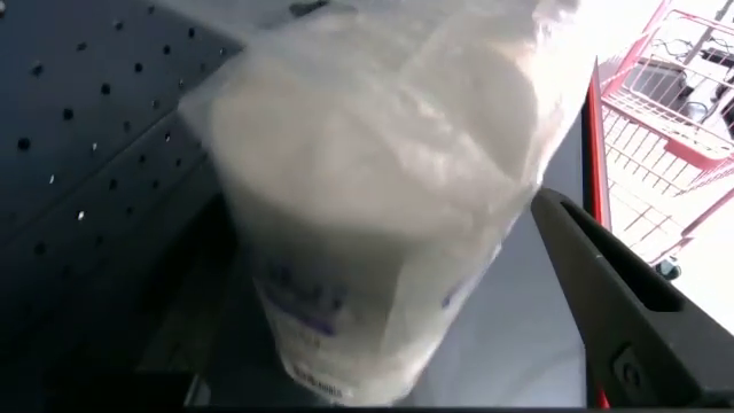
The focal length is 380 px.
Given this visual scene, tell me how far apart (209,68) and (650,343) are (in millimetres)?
293

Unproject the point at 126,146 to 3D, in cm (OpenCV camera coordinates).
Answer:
(-14.5, -4.3, 22.3)

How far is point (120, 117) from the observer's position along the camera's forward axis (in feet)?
0.706

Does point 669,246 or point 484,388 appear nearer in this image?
point 484,388

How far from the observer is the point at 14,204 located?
0.575 feet

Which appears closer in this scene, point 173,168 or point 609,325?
point 609,325

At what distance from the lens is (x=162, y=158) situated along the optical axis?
0.249 metres

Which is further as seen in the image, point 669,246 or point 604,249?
point 669,246

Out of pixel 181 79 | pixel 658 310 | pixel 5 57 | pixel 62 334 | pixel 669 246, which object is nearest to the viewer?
pixel 658 310

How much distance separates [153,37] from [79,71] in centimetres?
5.1

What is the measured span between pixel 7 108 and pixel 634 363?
9.80 inches

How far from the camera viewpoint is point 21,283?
0.186 m

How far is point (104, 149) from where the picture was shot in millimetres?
211

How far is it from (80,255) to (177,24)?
155mm

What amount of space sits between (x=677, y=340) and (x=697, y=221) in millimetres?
1022

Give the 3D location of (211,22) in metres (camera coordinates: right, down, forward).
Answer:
(-0.109, -0.138, 0.260)

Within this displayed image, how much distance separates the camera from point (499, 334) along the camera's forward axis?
20.7 centimetres

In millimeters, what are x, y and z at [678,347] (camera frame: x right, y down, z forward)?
(59, 24, 69)

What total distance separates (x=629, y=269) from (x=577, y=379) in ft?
0.445

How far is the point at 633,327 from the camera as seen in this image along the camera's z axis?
0.253 feet

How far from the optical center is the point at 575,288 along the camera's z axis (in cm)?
9.7

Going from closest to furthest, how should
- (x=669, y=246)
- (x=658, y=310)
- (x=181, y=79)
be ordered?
(x=658, y=310)
(x=181, y=79)
(x=669, y=246)

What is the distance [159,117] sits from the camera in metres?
0.240
